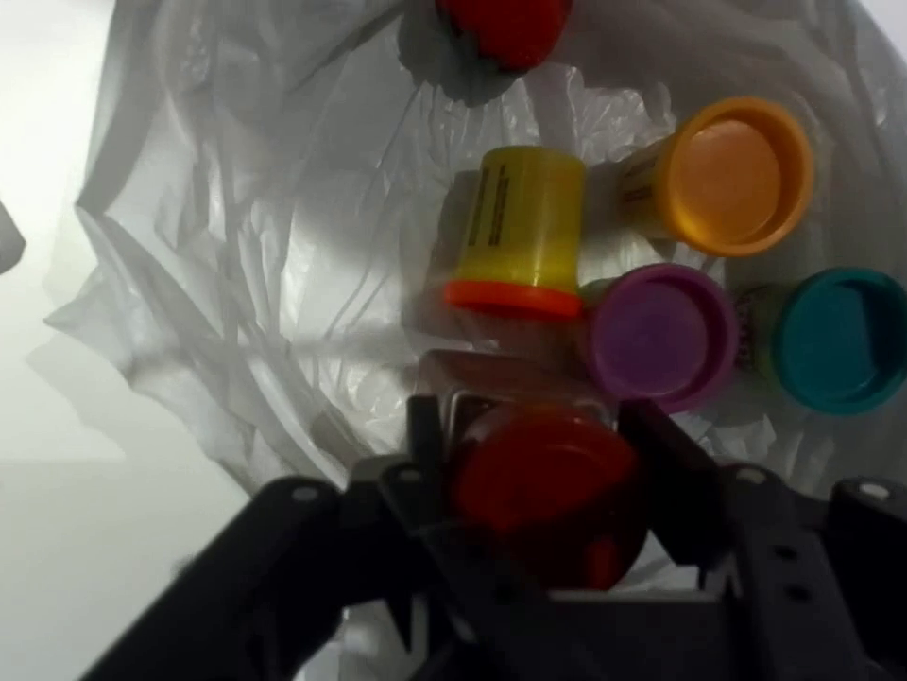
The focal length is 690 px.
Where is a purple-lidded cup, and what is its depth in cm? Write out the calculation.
Location: (660, 336)
Opposite edges: (588, 316), (734, 353)
Span in the image = sqrt((734 - 588)^2 + (353 - 316)^2) = 151 px
Actual span ≈ 5.1 cm
Depth = focal length * actual span / span in the image = 690 * 5.1 / 151 = 23.3 cm
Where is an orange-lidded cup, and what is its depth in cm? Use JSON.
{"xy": [735, 181], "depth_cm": 23.3}
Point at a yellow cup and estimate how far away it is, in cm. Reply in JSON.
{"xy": [523, 216], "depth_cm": 23.9}
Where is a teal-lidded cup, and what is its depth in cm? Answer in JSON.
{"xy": [843, 341], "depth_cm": 24.7}
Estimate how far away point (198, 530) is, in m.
0.286
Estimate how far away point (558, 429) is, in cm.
14.8
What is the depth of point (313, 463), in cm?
22.6
